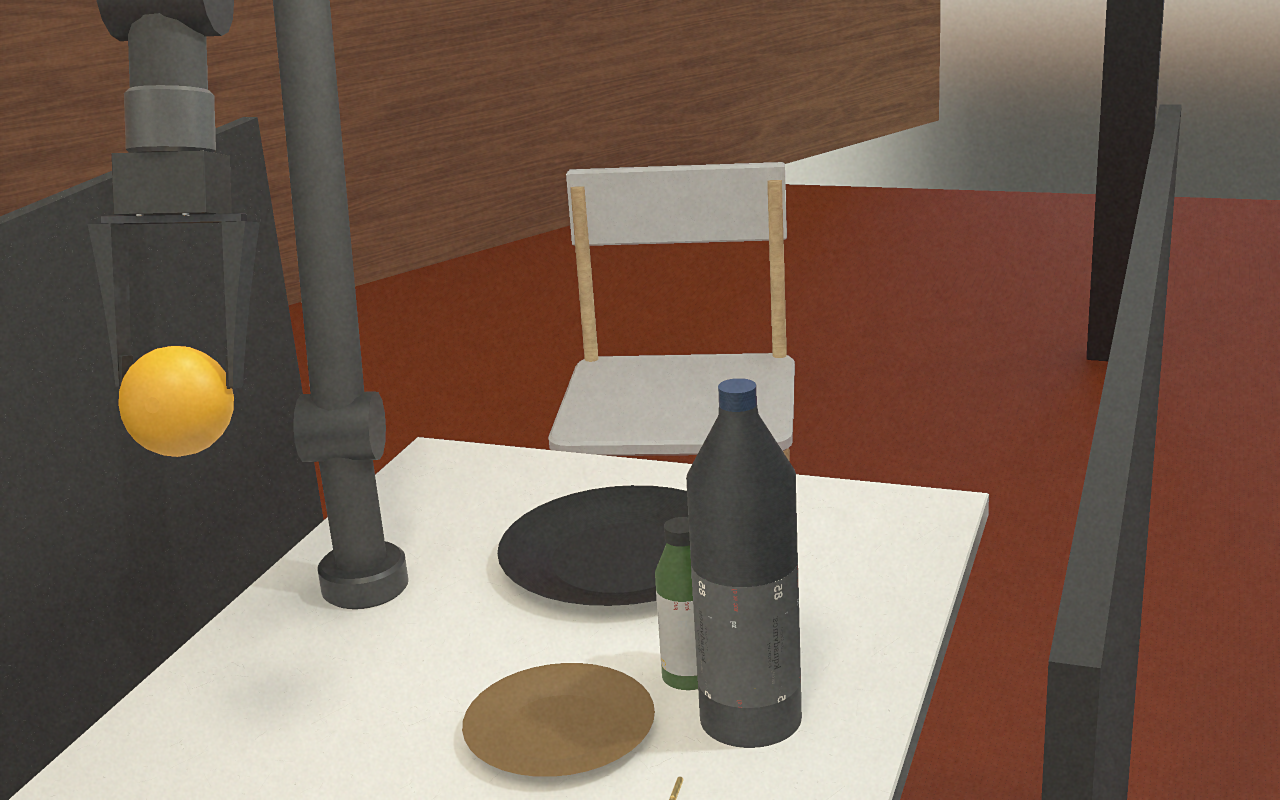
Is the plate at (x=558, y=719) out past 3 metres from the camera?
no

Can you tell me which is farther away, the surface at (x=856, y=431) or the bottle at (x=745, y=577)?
the surface at (x=856, y=431)

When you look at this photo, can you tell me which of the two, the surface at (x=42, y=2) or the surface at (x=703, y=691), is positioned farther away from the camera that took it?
the surface at (x=42, y=2)

